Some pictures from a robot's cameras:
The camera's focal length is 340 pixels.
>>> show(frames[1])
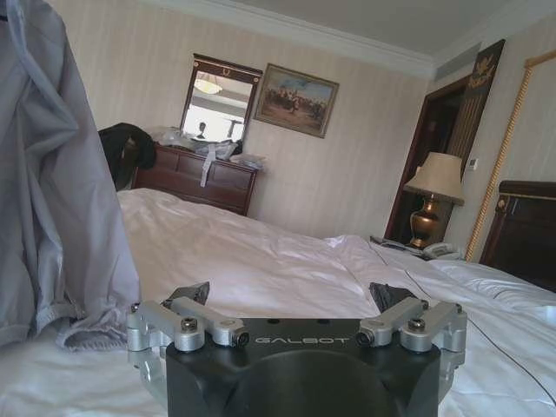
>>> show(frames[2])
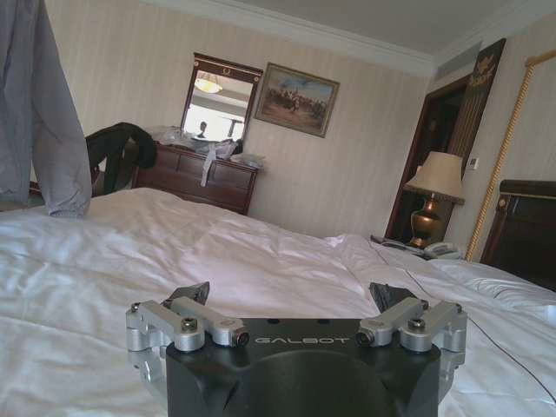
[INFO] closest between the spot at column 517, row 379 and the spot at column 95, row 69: the spot at column 517, row 379
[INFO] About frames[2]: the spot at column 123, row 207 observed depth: 132 centimetres
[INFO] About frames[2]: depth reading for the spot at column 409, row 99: 376 centimetres
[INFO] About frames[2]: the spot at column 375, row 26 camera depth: 336 centimetres
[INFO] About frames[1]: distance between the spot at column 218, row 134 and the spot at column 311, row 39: 144 centimetres
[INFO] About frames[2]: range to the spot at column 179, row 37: 364 centimetres
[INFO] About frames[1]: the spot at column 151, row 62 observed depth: 367 centimetres
